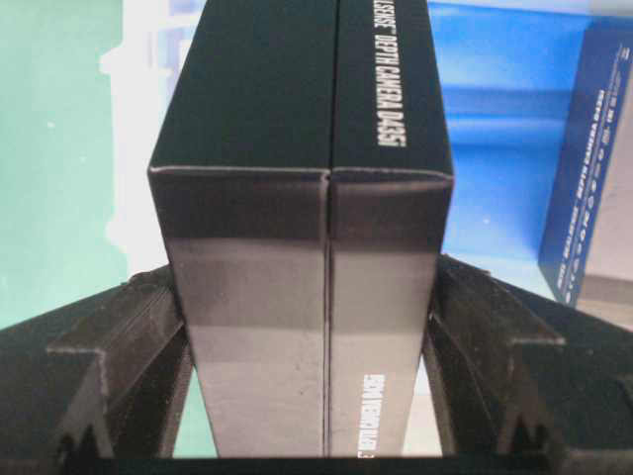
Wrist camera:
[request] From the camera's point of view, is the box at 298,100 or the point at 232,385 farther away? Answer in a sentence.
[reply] I'd go with the point at 232,385.
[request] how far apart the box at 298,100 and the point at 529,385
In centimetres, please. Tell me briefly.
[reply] Roughly 5.9 cm.
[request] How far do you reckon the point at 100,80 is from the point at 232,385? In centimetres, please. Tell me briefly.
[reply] roughly 34.1 cm
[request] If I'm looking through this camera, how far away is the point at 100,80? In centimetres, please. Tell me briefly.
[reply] Estimated at 42.8 cm.
